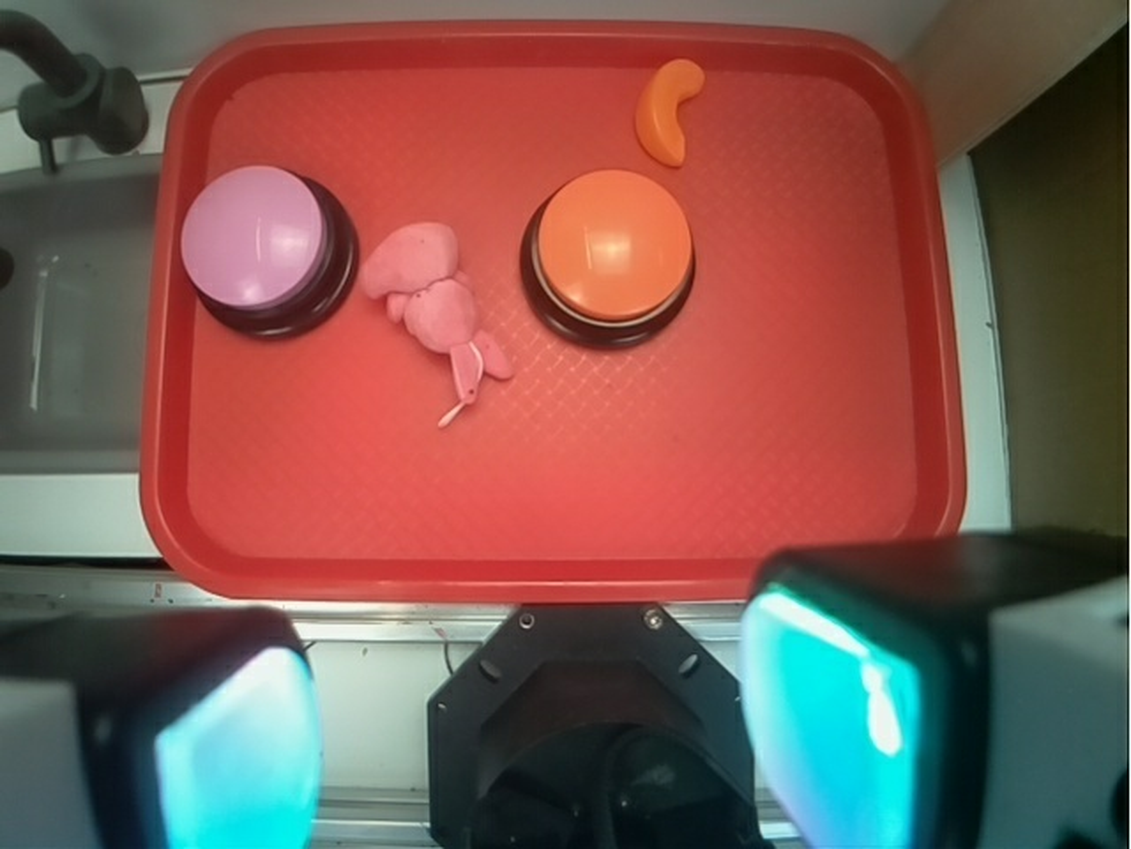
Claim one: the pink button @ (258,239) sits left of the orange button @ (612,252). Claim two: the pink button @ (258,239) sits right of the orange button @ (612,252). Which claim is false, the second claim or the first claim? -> the second claim
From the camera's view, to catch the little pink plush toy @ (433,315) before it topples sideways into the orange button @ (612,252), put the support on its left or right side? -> right
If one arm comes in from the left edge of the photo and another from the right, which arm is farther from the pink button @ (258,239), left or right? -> right
